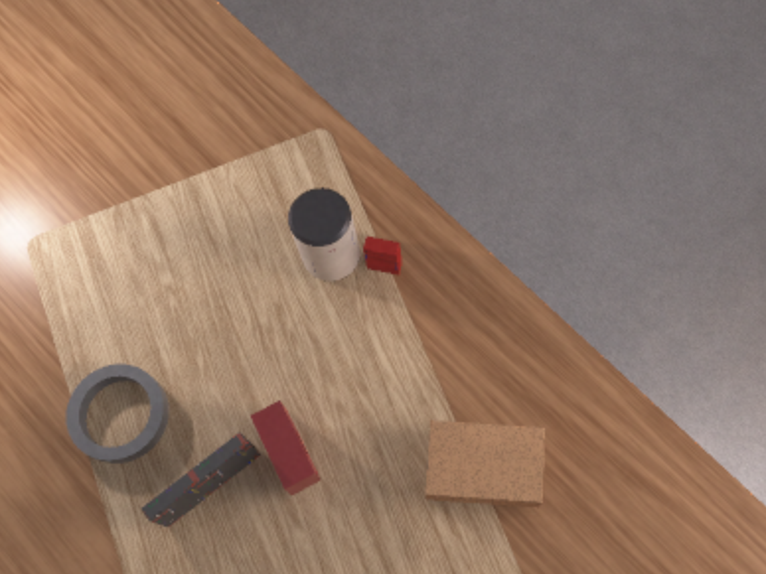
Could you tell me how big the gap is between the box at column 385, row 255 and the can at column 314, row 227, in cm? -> 1.1
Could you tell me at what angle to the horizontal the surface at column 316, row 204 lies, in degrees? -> 0
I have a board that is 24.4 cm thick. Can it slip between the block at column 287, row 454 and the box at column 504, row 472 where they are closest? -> No
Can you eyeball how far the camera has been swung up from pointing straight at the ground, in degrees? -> 18
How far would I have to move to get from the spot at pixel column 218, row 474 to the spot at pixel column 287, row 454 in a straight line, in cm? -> 7.2
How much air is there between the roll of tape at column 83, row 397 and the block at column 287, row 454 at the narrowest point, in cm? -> 9.9
